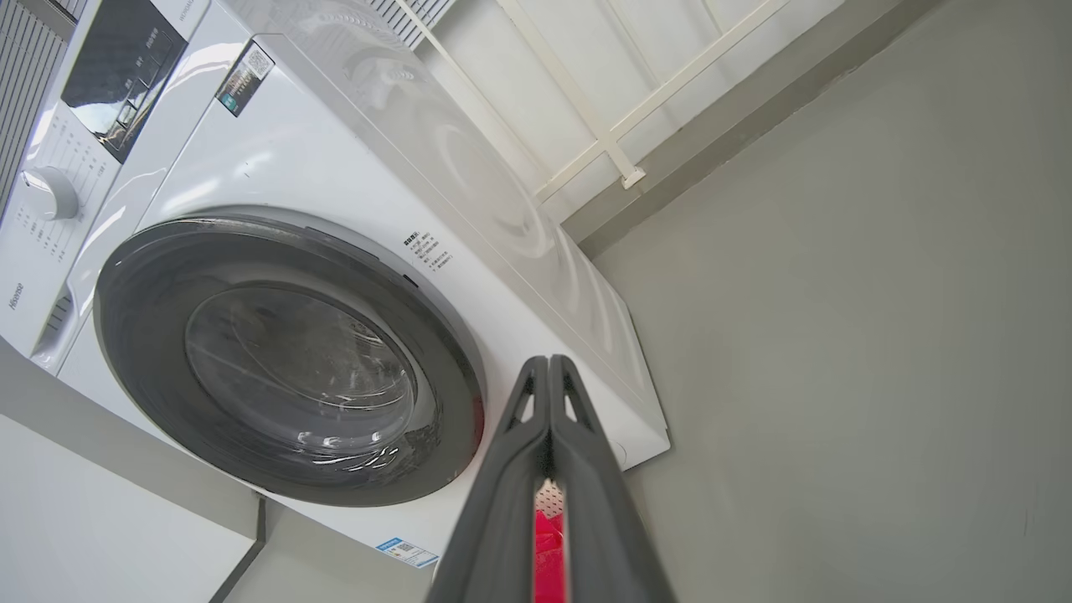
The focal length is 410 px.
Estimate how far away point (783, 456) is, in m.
0.50
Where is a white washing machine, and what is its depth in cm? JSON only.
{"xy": [291, 273], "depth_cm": 41.9}
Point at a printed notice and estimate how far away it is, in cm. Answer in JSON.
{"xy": [433, 256], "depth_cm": 44.2}
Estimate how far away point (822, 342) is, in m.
0.56
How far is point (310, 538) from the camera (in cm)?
131.7
